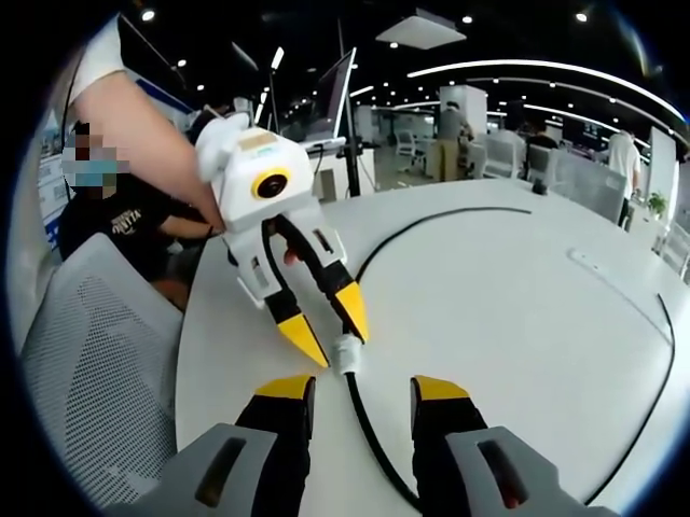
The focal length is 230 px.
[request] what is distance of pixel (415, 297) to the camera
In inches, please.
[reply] Depth: 9.3 in.
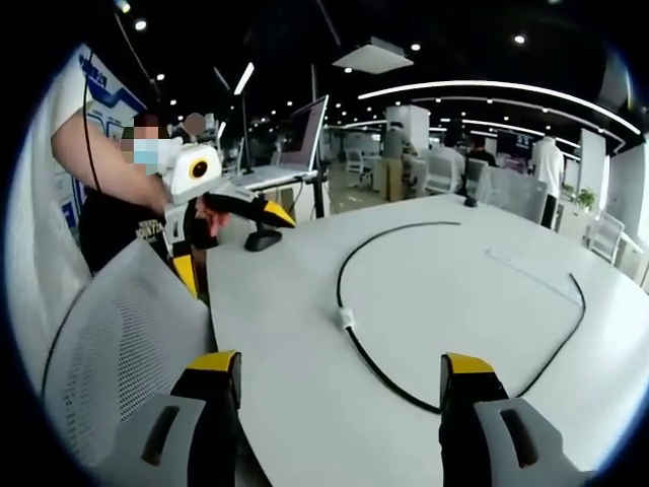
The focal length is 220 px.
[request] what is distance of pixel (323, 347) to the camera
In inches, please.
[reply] Depth: 9.7 in.
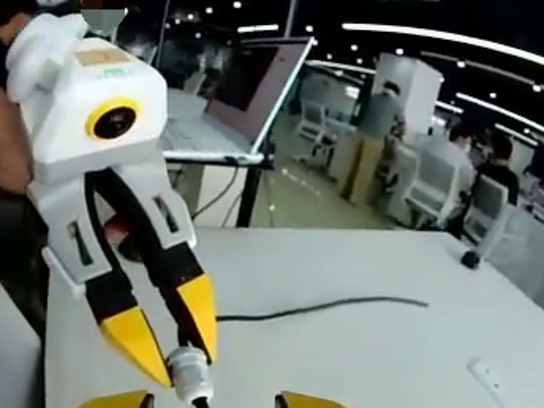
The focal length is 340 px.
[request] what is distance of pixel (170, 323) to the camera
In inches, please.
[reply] Depth: 14.3 in.
